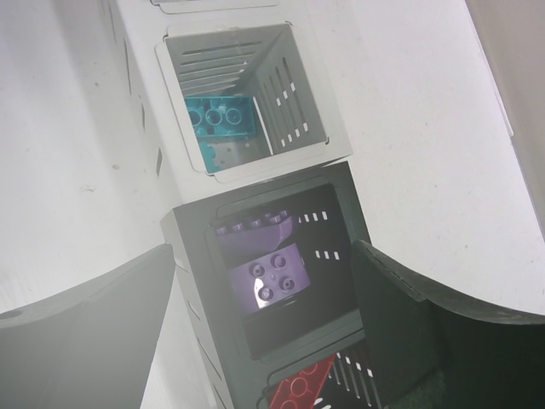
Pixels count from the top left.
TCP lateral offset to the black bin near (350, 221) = right by 5.1 cm
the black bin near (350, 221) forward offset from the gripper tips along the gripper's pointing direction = 4.0 cm
